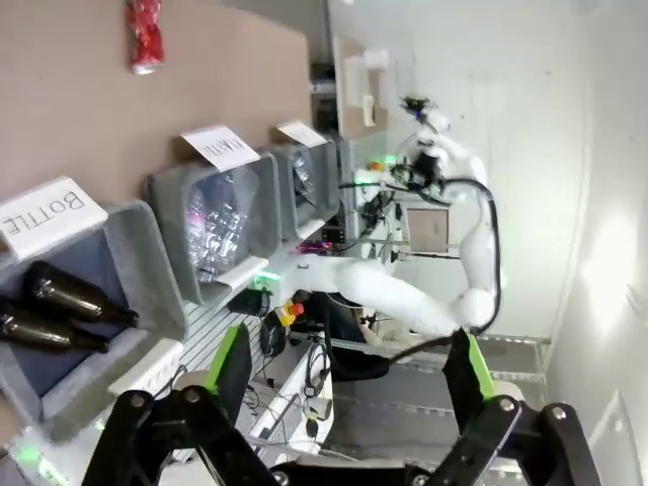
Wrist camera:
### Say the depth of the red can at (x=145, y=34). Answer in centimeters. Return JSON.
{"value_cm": 45.2}

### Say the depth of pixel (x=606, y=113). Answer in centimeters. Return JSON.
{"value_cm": 232.7}

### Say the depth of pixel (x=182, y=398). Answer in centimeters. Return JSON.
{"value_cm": 10.1}

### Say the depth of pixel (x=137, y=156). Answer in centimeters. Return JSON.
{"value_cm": 52.7}

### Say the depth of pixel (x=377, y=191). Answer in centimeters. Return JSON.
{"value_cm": 226.1}

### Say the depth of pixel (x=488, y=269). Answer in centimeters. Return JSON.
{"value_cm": 95.1}

